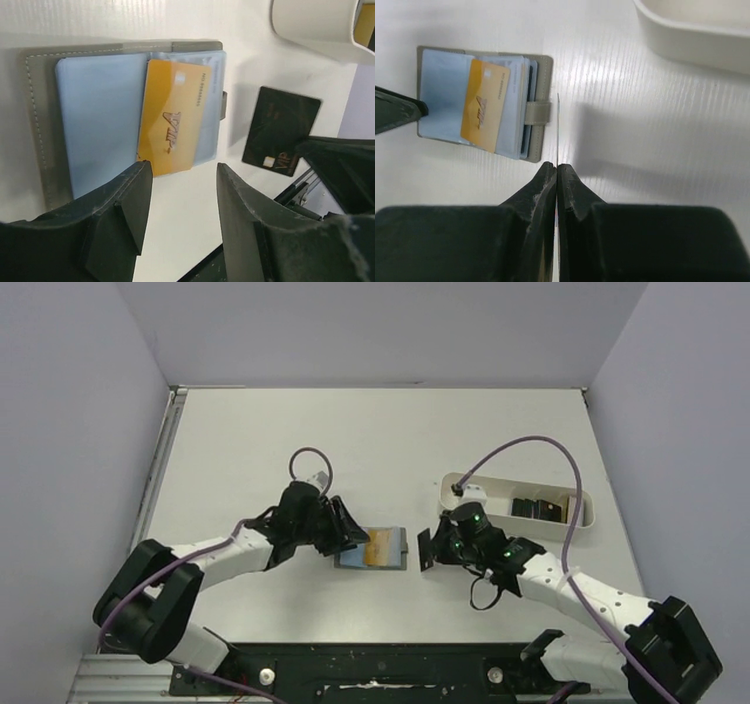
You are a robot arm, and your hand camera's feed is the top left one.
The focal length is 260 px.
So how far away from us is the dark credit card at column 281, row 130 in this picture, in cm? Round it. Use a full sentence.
In this image, the depth of the dark credit card at column 281, row 130 is roughly 24 cm.
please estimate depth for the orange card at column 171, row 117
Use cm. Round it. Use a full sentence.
From where the picture was taken, the orange card at column 171, row 117 is about 19 cm away.
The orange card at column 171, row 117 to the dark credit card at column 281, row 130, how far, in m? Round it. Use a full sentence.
The orange card at column 171, row 117 and the dark credit card at column 281, row 130 are 0.11 m apart.
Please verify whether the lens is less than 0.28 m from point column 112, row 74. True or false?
True
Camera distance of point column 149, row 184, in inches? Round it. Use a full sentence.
Point column 149, row 184 lies at roughly 6 in from the camera.
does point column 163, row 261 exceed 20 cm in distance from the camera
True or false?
True
